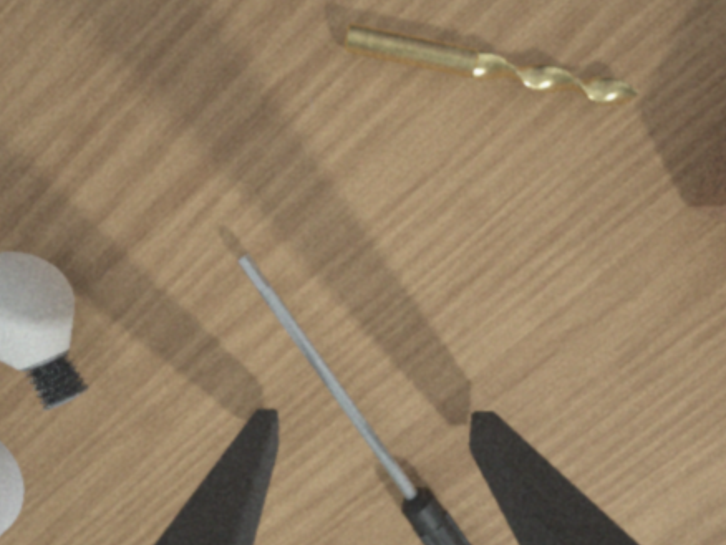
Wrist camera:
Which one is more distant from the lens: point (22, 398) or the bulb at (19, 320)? point (22, 398)
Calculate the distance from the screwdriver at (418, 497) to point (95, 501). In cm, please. 9.8
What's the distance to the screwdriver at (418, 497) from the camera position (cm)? 12.8
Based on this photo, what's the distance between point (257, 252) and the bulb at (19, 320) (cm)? 5.8
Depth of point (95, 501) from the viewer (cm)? 13.4
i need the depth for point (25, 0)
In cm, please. 11.7
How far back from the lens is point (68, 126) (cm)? 12.1
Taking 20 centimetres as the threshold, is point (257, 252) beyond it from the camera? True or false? false
